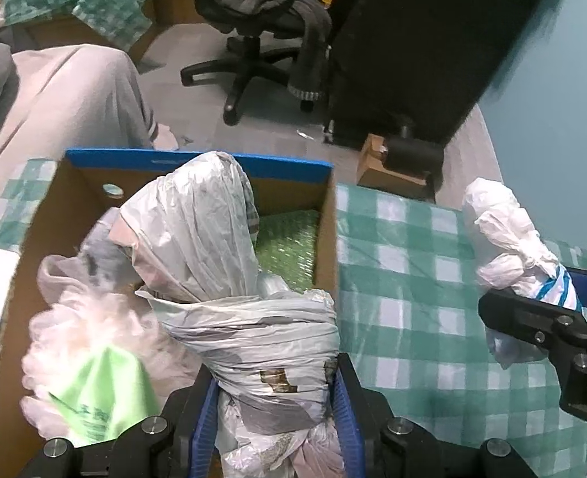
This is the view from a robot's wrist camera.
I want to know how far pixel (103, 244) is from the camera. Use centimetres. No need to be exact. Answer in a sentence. I'd say 19 cm.
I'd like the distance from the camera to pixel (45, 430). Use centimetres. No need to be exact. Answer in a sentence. It's roughly 14 cm from the lens.
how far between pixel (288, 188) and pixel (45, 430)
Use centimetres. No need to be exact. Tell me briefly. Close to 25 cm.
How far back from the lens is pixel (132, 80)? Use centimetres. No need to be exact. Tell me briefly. About 97 cm.
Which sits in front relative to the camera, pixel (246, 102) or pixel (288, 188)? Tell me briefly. Pixel (288, 188), it seems.
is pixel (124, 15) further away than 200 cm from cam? No.
